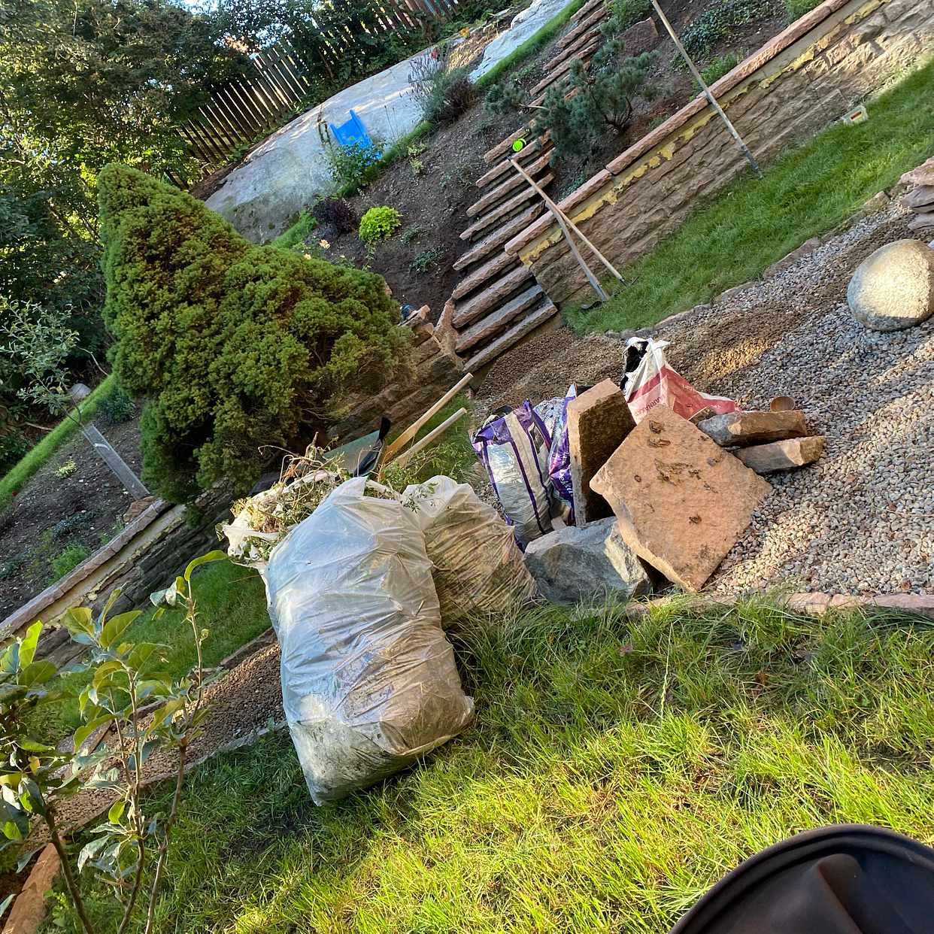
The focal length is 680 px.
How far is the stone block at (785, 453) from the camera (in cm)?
271.3
